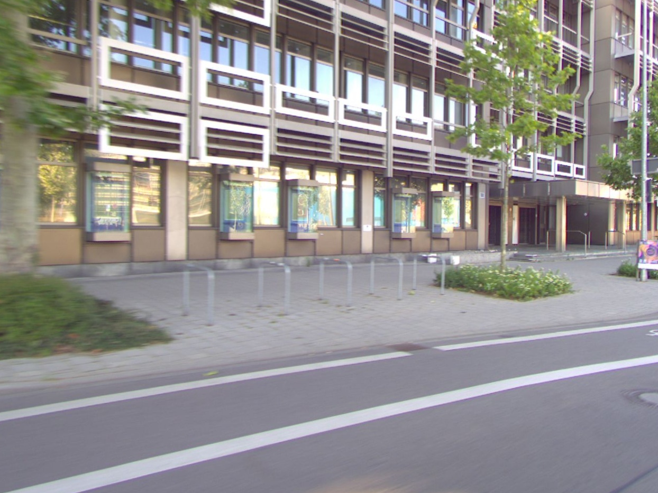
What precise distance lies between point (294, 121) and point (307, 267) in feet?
14.3

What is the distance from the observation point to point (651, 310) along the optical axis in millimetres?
10531

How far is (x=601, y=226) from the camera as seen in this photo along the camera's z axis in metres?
34.2

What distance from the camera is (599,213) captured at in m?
34.3

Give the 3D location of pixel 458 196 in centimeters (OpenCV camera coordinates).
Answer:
(626, -231, 2533)

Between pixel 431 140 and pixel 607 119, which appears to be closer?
pixel 431 140

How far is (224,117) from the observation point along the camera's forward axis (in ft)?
47.0

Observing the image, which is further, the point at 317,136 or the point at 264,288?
the point at 317,136

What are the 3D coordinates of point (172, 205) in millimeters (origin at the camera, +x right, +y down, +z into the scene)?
(-4358, -1107, 14545)

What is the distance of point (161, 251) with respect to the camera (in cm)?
1442

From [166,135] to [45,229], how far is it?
360cm

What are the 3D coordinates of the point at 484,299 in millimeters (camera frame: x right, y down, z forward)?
(3313, 1097, 11273)

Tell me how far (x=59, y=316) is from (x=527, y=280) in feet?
32.6

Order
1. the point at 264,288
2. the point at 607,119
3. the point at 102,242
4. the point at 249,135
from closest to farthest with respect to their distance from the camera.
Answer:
the point at 264,288, the point at 102,242, the point at 249,135, the point at 607,119

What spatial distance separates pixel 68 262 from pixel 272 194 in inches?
257

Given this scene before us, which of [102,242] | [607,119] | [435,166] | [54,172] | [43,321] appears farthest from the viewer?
[607,119]

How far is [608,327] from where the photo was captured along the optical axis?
347 inches

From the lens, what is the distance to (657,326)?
8.87m

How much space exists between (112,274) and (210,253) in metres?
2.79

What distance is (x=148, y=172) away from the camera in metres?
15.4

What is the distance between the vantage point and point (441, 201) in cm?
2231

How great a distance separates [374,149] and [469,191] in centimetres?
650

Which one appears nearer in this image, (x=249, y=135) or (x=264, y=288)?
(x=264, y=288)
